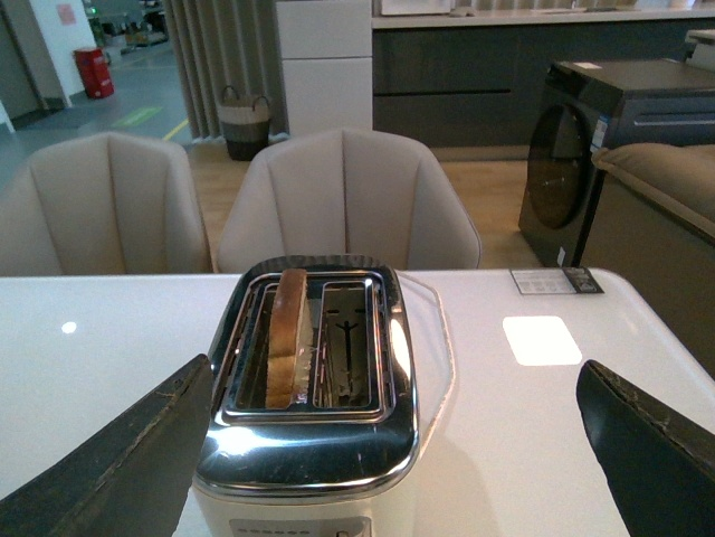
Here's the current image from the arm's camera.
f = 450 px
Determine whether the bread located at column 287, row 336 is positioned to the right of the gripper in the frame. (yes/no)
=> no
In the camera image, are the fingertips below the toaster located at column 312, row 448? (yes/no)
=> No.
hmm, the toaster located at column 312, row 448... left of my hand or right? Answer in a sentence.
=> Horizontally, the toaster located at column 312, row 448 is offset from the gripper to the left.
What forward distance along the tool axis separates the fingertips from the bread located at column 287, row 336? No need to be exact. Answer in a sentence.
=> Measured along the approach axis, the fingertips are short of the bread located at column 287, row 336 by 17 centimetres.
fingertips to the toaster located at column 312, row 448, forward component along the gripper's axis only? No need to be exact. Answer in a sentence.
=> Along the tool axis, the toaster located at column 312, row 448 sits beyond the tool tip by 10 centimetres.
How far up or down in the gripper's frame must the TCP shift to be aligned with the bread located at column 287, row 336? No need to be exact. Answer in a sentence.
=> For the arm to point straight at the bread located at column 287, row 336, its up/down shift in the tool frame is 12 centimetres down.
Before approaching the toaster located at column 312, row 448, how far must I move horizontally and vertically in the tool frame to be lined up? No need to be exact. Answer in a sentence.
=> To center the toaster located at column 312, row 448 on the tool axis, the gripper moves 4 centimetres left and 15 centimetres down.
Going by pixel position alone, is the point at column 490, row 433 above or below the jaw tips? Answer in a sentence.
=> In the photo, the point at column 490, row 433 is below the jaw tips.
